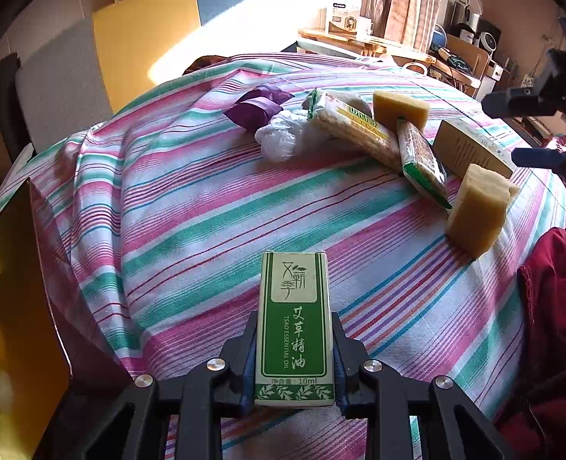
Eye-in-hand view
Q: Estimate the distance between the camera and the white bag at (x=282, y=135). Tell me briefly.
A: It's roughly 180 millimetres from the lens.
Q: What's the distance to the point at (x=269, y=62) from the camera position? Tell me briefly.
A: Somewhere near 363 millimetres.
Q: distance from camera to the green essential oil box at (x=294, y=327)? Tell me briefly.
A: It's 91 millimetres away.
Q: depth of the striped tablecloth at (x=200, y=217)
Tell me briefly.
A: Around 165 millimetres.
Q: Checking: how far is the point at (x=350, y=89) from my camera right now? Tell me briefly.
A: Maybe 349 millimetres.
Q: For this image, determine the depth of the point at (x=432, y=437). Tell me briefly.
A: 40 millimetres.
